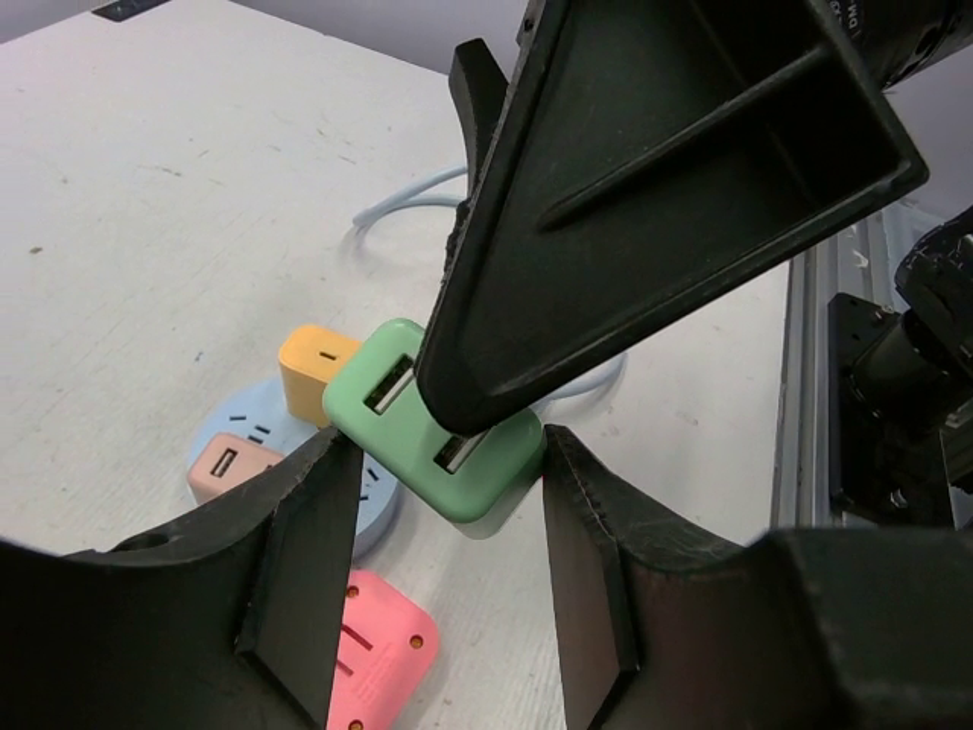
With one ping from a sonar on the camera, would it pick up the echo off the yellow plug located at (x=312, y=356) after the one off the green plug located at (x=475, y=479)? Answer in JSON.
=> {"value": "yes"}
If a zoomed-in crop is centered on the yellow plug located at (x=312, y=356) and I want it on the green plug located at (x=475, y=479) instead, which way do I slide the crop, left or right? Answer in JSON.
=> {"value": "right"}
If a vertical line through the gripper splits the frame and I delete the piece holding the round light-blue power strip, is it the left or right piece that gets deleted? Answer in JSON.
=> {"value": "left"}
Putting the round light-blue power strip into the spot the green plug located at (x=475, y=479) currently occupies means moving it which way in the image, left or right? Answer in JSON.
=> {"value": "right"}
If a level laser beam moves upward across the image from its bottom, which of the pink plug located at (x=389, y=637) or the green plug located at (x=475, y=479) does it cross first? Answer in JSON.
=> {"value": "the pink plug"}
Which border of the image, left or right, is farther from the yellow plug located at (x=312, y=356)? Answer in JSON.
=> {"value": "right"}
